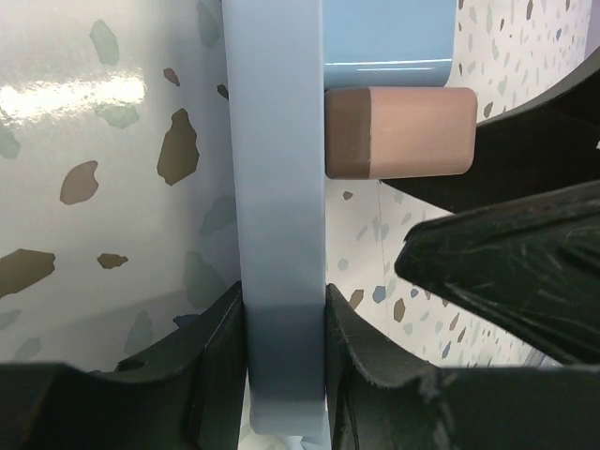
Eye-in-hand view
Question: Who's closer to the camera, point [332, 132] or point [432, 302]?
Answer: point [332, 132]

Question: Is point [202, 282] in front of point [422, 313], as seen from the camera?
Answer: yes

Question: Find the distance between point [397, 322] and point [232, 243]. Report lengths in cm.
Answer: 15.6 centimeters

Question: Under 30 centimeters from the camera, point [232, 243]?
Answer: yes

